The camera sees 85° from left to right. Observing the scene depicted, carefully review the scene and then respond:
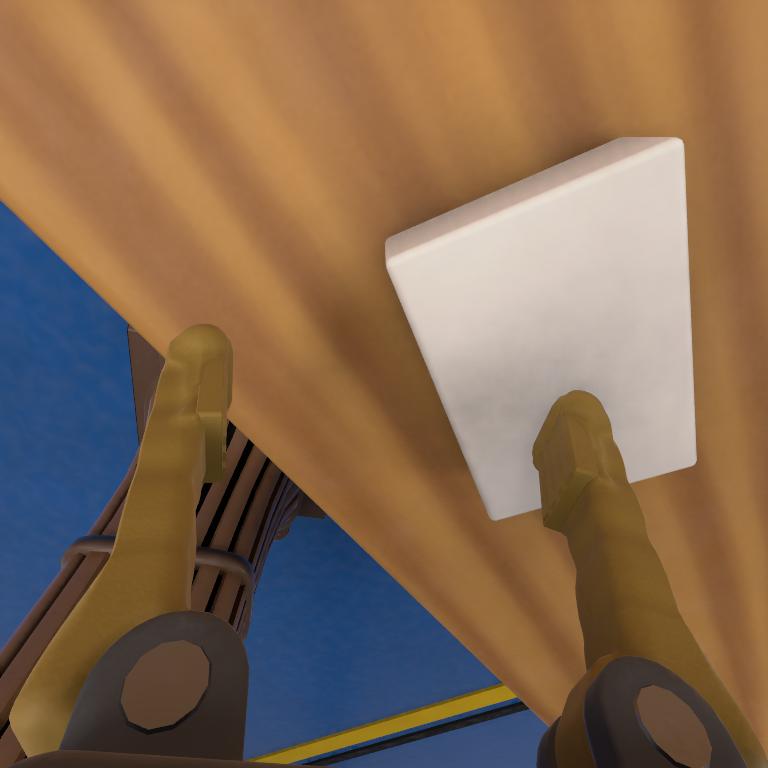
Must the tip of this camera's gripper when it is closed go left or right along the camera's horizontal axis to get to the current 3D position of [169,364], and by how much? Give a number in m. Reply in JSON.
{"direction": "left", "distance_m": 0.058}

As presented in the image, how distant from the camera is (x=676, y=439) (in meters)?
0.17

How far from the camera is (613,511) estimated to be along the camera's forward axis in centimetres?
9.4

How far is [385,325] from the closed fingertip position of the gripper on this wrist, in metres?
0.05

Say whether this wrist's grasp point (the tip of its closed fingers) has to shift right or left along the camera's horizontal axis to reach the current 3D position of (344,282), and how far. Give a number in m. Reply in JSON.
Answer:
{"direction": "left", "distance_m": 0.019}

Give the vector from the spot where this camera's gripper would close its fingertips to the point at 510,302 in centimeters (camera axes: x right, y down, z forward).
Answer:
(3.9, -3.1, 0.2)

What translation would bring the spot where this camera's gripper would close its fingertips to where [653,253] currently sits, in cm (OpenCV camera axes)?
(8.1, -4.4, -0.6)

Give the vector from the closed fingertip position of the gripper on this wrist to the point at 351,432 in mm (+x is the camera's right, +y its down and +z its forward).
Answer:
(-19, 21, 72)

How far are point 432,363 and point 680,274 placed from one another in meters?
0.08

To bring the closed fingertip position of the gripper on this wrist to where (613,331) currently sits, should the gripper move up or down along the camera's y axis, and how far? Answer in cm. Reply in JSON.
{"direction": "up", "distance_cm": 2.2}

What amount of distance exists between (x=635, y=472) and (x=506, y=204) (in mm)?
125

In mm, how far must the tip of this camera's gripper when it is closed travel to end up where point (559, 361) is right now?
62

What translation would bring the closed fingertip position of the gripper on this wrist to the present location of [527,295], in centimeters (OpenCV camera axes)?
(4.4, -3.3, 0.0)

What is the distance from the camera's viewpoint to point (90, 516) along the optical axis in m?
1.29

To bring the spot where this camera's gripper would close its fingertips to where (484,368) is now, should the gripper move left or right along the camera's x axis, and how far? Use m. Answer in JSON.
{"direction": "right", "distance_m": 0.033}

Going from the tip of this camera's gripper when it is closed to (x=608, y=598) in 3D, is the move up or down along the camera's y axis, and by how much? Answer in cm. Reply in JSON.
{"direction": "down", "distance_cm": 3.7}

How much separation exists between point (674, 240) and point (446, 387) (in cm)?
8.4

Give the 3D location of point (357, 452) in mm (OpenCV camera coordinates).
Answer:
(-14, 35, 214)

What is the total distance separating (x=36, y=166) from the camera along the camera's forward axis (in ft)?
0.48

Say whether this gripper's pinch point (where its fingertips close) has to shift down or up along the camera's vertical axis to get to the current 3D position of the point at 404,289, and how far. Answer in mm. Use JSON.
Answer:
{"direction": "up", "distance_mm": 34}
